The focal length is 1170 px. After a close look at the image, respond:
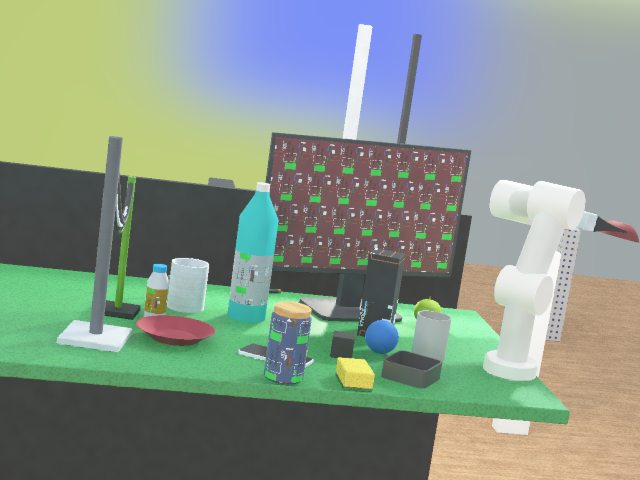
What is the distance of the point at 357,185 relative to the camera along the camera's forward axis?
278.4cm

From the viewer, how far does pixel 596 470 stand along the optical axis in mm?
4211

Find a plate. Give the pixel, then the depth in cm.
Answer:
(175,329), 250.2 cm

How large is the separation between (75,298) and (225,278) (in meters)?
0.588

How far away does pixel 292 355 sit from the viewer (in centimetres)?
224.8

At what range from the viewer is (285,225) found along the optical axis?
8.981 ft

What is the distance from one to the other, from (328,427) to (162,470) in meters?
0.475

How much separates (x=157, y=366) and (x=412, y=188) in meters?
0.872

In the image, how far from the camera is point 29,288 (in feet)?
8.769

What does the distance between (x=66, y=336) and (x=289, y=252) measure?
63.4 cm

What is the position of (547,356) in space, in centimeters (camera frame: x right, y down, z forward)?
(108.3, 55.4, 558.7)

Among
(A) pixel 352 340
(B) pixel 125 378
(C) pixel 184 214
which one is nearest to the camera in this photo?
(B) pixel 125 378

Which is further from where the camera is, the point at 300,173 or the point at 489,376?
the point at 300,173

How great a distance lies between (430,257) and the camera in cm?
291.0

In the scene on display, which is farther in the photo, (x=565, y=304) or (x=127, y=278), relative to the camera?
(x=565, y=304)

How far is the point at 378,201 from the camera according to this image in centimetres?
281.6

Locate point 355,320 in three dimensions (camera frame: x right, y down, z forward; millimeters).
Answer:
(84, 190, 2778)

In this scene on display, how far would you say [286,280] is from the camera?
317.5 cm

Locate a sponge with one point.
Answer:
(354, 374)
